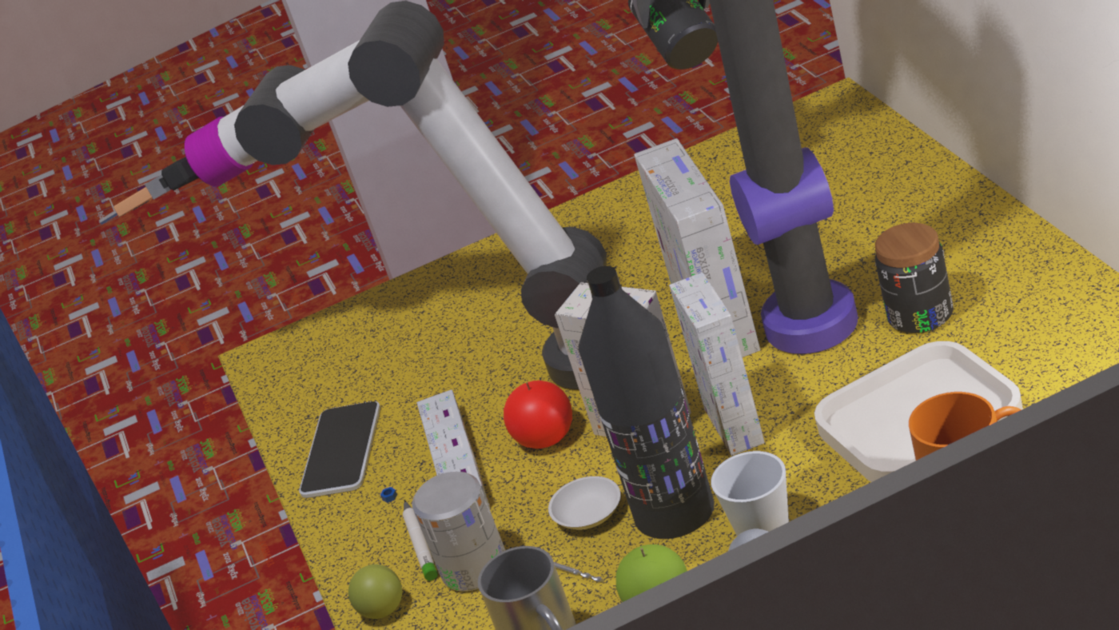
camera range to the box located at <717, 363> - 1.97 m
camera range to the tray located at <890, 400> - 2.04 m
camera range to point <686, 424> - 1.90 m
camera range to point <810, 294> - 2.12 m
camera range to the jar located at <913, 278> - 2.07 m
